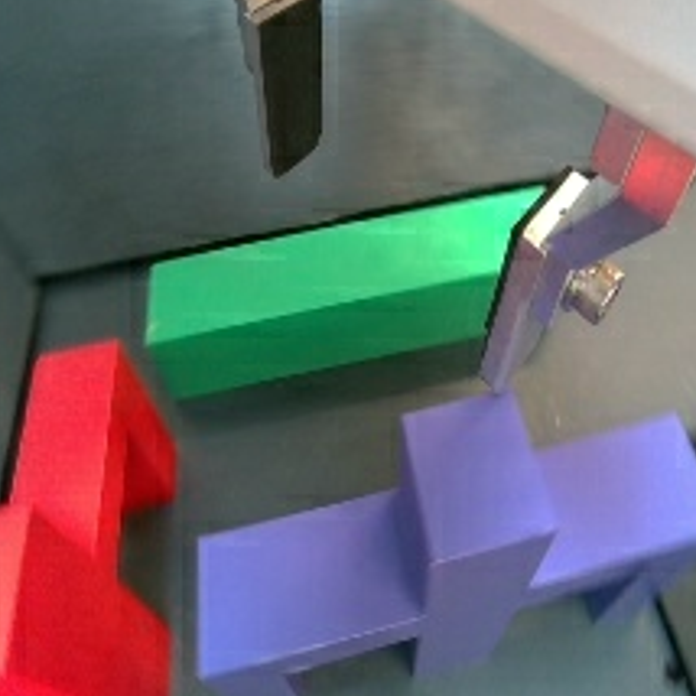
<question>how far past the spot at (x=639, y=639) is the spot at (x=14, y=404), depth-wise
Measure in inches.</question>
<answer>2.2</answer>
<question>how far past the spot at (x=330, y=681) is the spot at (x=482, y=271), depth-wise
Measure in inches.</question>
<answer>1.5</answer>
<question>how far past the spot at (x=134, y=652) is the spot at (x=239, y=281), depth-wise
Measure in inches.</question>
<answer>2.6</answer>
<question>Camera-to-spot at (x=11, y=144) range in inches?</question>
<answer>11.0</answer>
